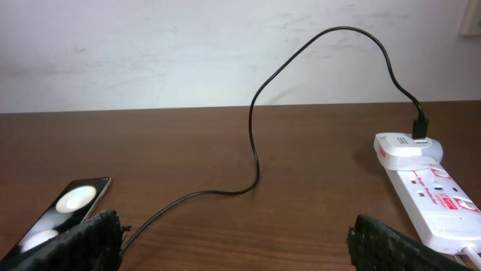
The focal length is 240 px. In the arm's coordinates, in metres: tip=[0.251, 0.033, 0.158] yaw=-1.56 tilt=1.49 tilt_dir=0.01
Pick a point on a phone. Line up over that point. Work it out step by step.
Phone: pixel (71, 208)
Spot straight below the gripper: below the image
Offset right in the image ≈ -0.270 m
Offset up in the image ≈ 0.194 m
Image right, in the arm's axes = (cos(yaw), sin(yaw)) = (cos(-1.56), sin(-1.56)) = (0.011, -1.000)
Image up, in the arm's axes = (-sin(yaw), cos(yaw)) = (1.000, 0.011)
Move = offset right · image right + offset up · image up = -0.270 · (0.011, -1.000) + 0.194 · (1.000, 0.011) = (0.191, 0.272) m
New position = tip + move = (0.251, 0.033) + (0.191, 0.272) = (0.442, 0.305) m
Length of the move = √(0.191² + 0.272²) = 0.332 m
Lined up before the move (within 0.02 m)? 0.332 ≥ 0.02, so no
